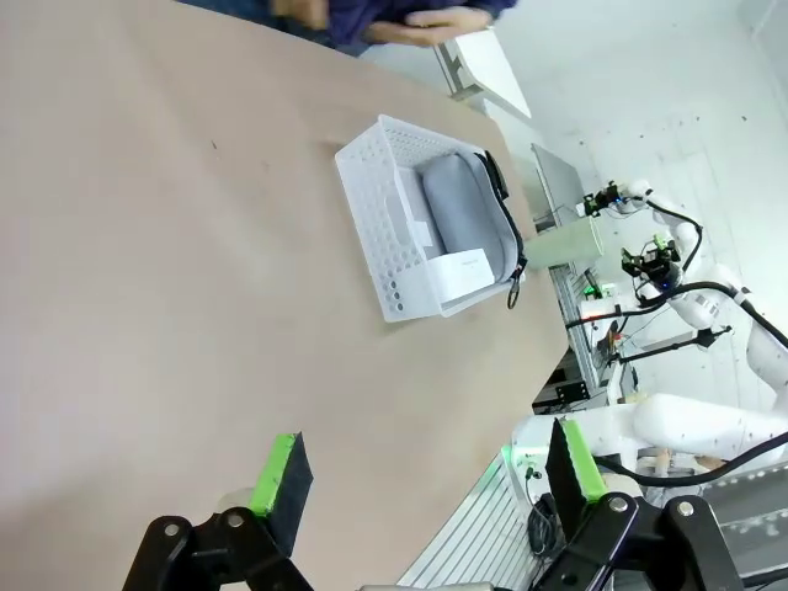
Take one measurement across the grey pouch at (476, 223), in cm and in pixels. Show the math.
Physical size ≈ 18.2 cm
Edge pixels: (452, 155), (498, 282)
Size in pixels = √((498 − 452)² + (282 − 155)²) = 135 px
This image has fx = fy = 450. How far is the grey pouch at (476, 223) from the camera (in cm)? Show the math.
Distance from the camera = focal length × physical size / size in pixels = 450 × 18.2 / 135 = 60.7 cm
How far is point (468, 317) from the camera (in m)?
0.63
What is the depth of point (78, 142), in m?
0.24
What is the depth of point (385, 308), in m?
0.47
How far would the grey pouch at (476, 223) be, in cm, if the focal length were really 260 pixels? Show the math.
Distance from the camera = focal length × physical size / size in pixels = 260 × 18.2 / 135 = 35.1 cm
